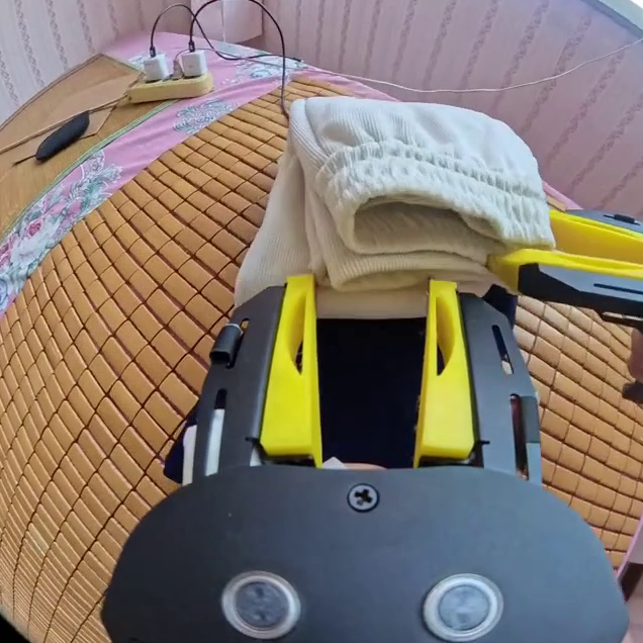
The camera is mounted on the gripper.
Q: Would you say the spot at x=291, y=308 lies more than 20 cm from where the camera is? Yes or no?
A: no
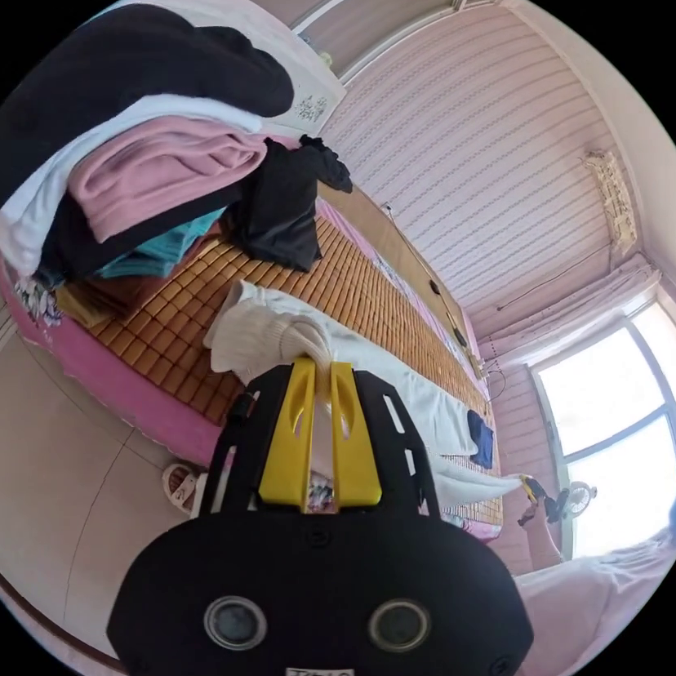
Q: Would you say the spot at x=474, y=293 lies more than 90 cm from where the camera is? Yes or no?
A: yes
